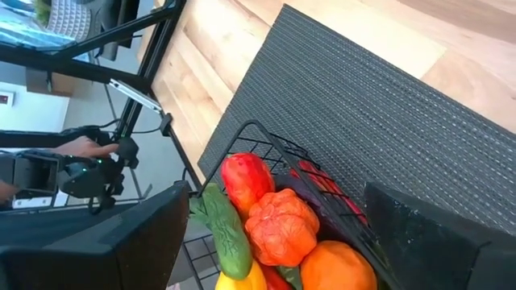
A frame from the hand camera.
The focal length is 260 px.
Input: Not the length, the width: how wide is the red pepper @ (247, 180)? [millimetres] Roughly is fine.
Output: 57 mm
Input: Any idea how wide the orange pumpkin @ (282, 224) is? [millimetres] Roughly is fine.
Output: 73 mm
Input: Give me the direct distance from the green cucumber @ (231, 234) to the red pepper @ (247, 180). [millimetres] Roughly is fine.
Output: 65 mm
